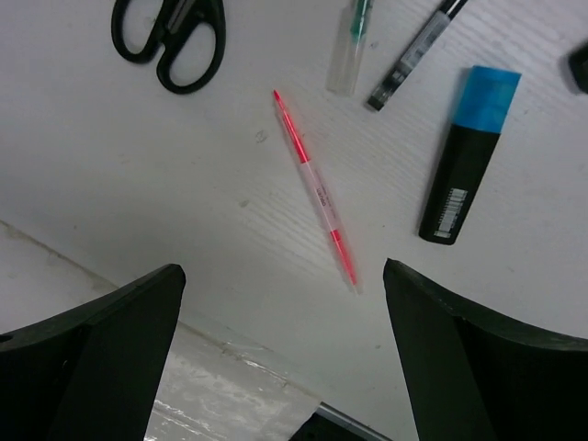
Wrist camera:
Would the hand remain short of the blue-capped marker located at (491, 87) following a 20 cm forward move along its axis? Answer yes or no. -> no
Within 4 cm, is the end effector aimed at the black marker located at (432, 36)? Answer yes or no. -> no
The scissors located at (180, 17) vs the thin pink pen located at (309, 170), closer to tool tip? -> thin pink pen
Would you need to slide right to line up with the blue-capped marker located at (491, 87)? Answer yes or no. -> yes
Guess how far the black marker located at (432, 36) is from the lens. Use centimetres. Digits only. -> 19.3
